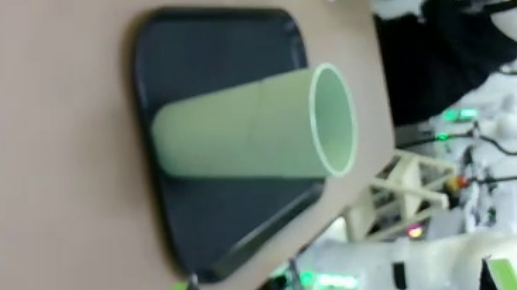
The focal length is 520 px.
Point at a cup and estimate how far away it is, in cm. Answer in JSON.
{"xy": [288, 123], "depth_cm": 36.3}
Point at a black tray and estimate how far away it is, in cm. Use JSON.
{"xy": [191, 53], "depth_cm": 50.4}
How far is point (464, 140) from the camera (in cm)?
243.6
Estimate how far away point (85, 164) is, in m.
0.365
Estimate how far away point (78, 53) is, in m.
0.373
